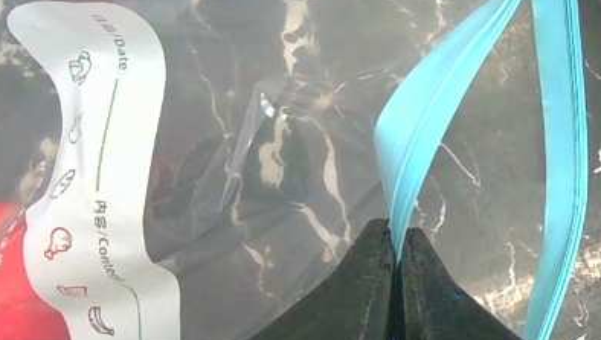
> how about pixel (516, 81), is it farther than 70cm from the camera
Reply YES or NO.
NO
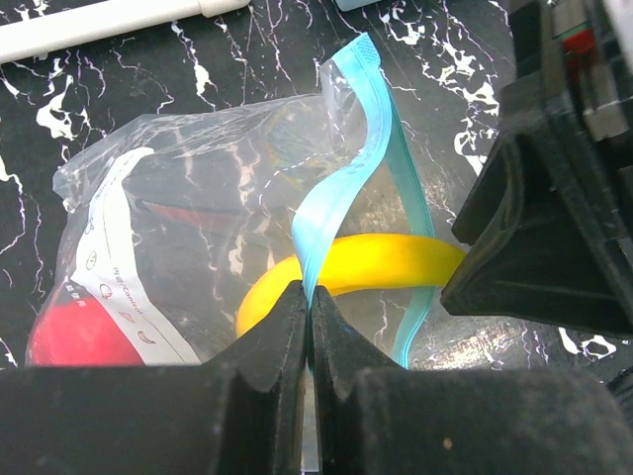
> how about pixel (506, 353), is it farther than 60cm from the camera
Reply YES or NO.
NO
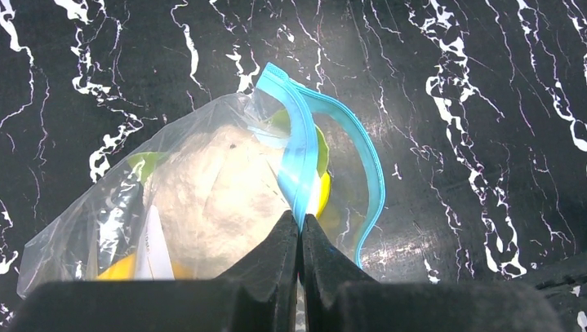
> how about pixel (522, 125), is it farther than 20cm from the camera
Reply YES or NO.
YES
